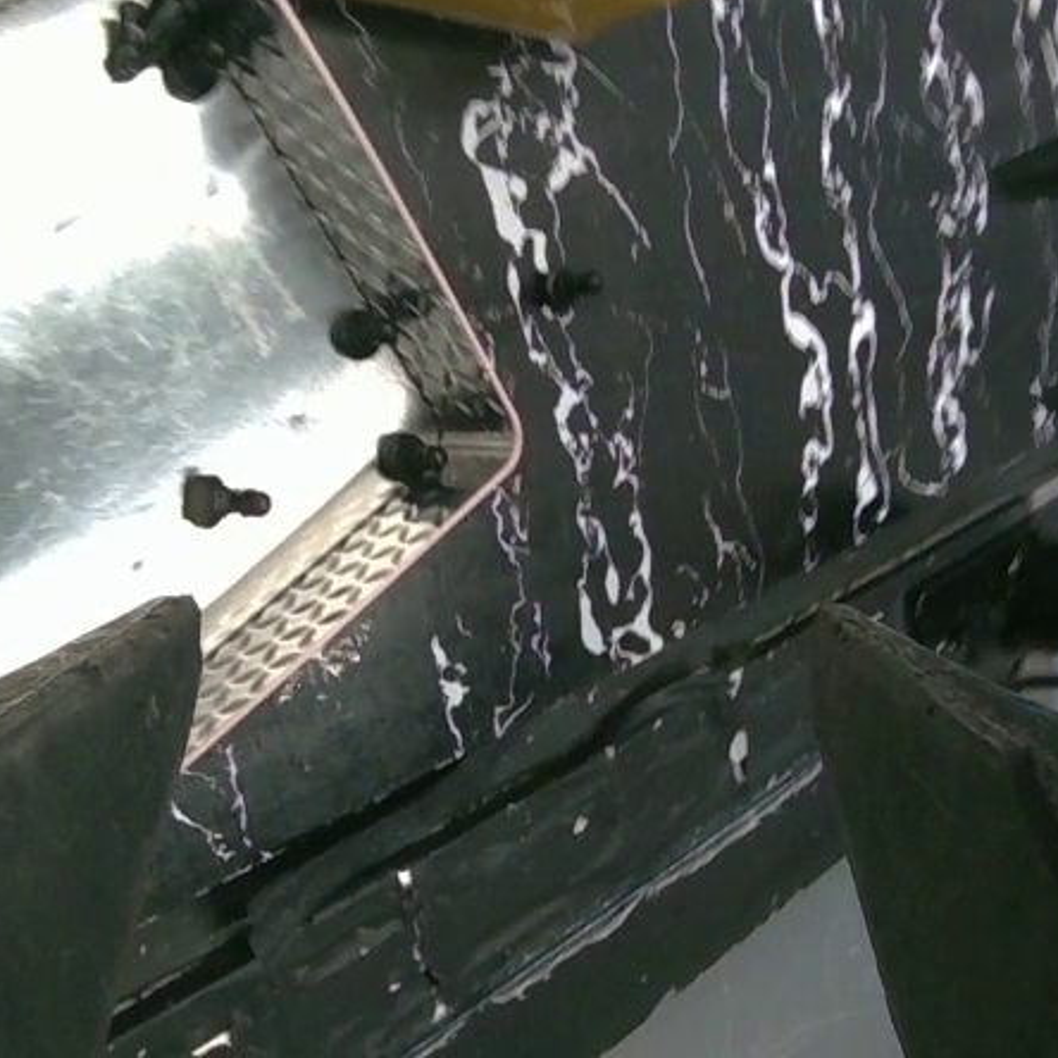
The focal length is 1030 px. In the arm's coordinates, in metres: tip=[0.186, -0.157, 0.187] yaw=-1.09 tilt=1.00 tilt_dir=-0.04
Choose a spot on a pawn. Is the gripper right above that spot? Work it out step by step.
Pawn: at (215, 499)
Where the gripper would land: (128, 531)
Gap right in the picture ≈ 0.022 m
Gap up in the picture ≈ 0.009 m
Picture right, in the arm's axes = (cos(yaw), sin(yaw)) = (cos(-1.09), sin(-1.09)) = (0.462, -0.887)
Picture up, in the arm's axes = (-sin(yaw), cos(yaw)) = (0.887, 0.462)
Move = gap right × picture right + gap up × picture up = 0.022 × (0.462, -0.887) + 0.009 × (0.887, 0.462) = (0.018, -0.015) m
Target = tip + move = (0.186, -0.157) + (0.018, -0.015) = (0.204, -0.172) m
Distance to move = √(0.018² + (-0.015)²) = 0.023 m
Lined up (within 0.02 m)? 0.023 ≥ 0.02, so no
